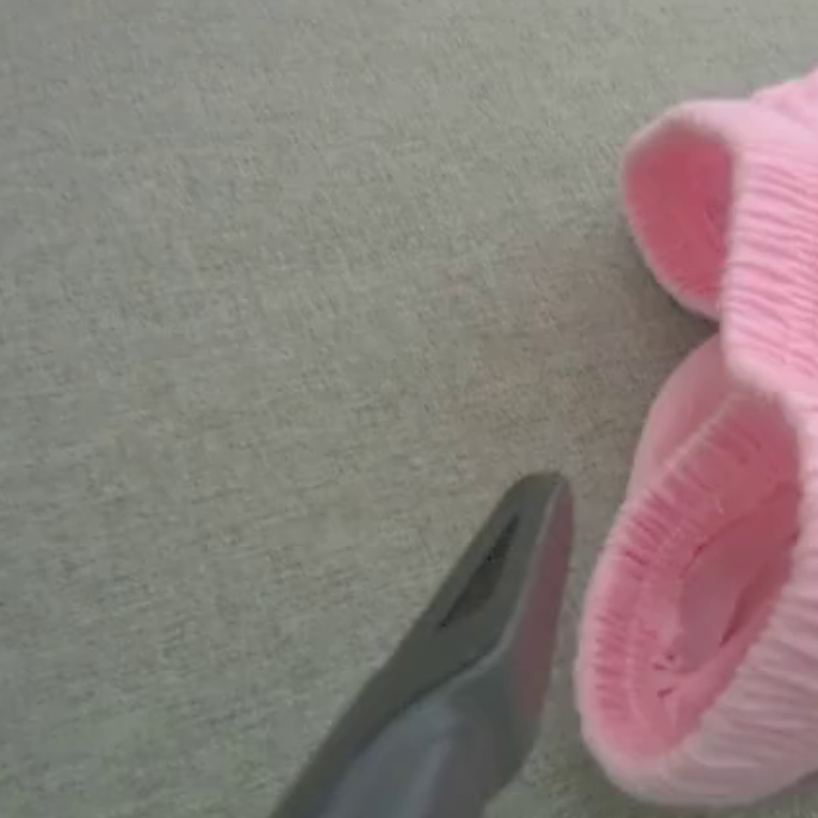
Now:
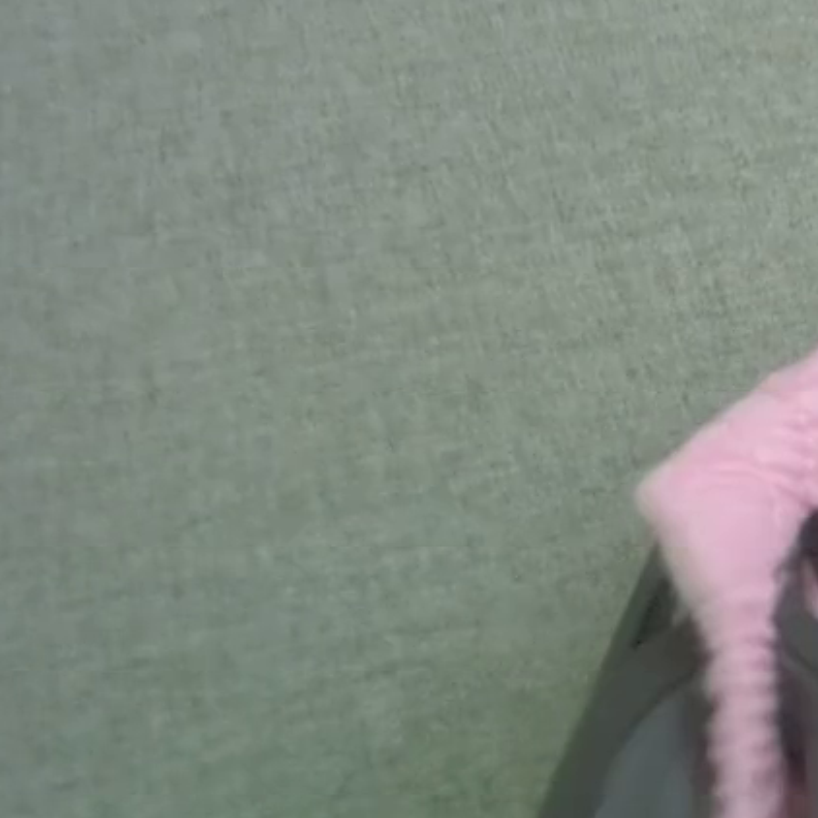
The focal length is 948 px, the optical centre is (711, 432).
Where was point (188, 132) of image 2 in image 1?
out of view
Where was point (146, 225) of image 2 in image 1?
out of view
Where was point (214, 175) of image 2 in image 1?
out of view
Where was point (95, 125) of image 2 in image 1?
out of view
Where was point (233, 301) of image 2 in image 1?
out of view
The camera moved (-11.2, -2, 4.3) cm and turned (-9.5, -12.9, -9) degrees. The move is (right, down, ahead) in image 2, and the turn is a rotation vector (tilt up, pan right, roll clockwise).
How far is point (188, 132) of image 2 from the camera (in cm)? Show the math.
Match in image 1: out of view, so can't triangulate
Depth by eye ~ 13.4 cm
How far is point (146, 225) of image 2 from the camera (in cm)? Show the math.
Match in image 1: out of view, so can't triangulate
Depth by eye ~ 12.7 cm
